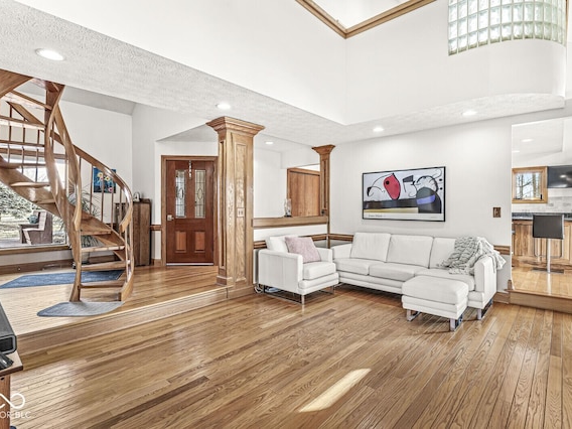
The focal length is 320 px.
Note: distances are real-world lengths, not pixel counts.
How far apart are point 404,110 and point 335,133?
51.6 inches

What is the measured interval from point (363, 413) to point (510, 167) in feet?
12.2

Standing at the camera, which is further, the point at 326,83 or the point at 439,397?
the point at 326,83

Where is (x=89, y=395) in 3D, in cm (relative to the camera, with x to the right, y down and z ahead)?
(-133, 122, 219)

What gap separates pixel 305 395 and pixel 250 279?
2634 millimetres

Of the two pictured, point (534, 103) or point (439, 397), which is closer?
point (439, 397)

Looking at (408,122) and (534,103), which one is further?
(408,122)

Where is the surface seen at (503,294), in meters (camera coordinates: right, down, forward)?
(2.89, 1.07, 4.16)

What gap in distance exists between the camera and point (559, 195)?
6.67 metres

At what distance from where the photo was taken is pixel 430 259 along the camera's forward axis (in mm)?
4471

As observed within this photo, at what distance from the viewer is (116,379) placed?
2389 millimetres

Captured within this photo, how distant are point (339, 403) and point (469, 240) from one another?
3038mm

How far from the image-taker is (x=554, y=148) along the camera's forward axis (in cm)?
648

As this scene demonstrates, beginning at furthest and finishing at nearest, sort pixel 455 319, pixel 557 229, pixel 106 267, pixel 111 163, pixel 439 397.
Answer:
pixel 111 163
pixel 557 229
pixel 106 267
pixel 455 319
pixel 439 397

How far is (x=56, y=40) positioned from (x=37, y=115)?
15.4ft

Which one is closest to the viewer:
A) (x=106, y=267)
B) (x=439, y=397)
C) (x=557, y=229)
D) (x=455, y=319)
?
(x=439, y=397)

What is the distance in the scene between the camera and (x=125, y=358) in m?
2.74

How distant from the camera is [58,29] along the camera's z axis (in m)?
2.19

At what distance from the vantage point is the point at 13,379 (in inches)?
94.3

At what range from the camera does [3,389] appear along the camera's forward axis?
1.36m

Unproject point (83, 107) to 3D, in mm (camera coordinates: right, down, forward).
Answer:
(-3877, -2052, 6190)

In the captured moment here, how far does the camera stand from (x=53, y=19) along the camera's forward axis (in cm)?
207

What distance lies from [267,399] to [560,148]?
25.3 feet
